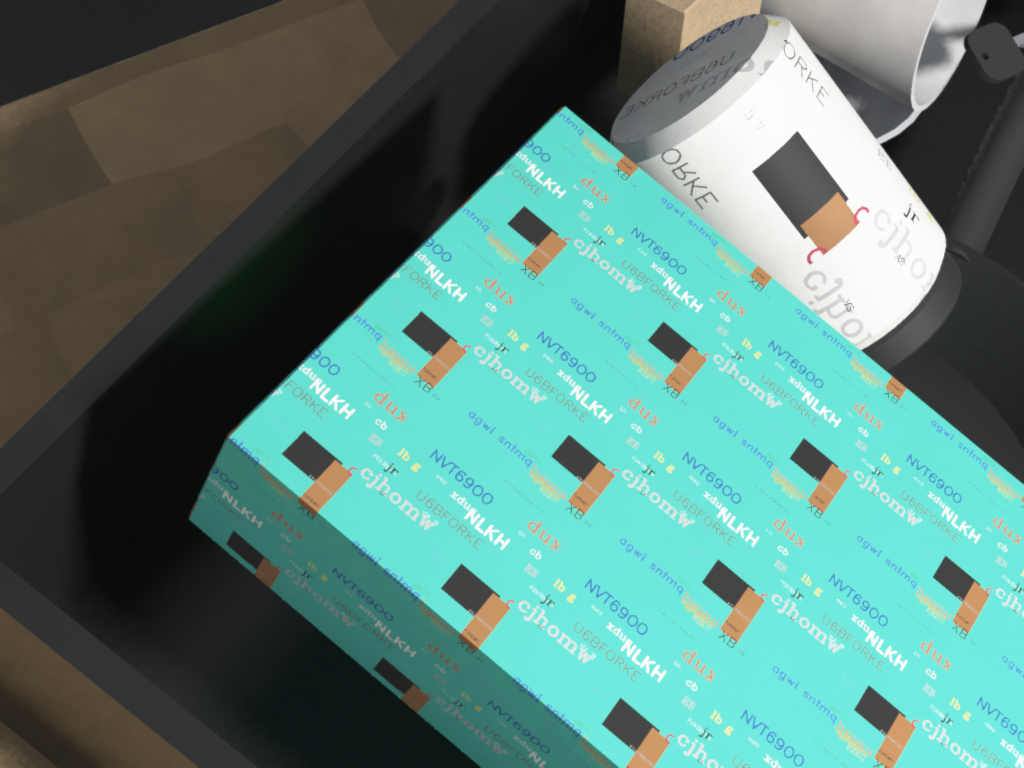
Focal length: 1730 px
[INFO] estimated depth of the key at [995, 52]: 31.6 inches.
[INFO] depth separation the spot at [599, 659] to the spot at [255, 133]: 12.0 inches.
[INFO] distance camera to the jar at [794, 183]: 25.8 inches.
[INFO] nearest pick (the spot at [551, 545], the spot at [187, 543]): The spot at [551, 545].
